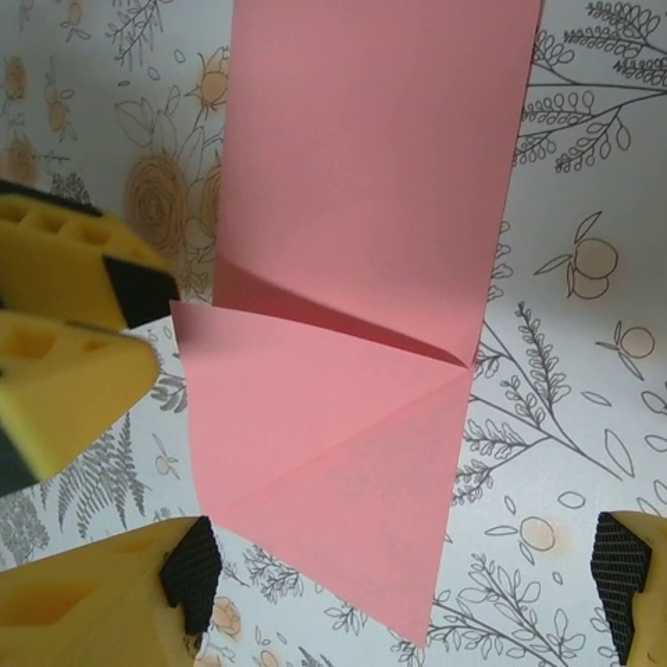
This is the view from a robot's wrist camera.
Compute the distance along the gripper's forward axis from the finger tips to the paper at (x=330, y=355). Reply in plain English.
7.2 cm in the pointing direction.
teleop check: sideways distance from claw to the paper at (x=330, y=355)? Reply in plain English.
For the paper at (x=330, y=355): 2.1 cm left.
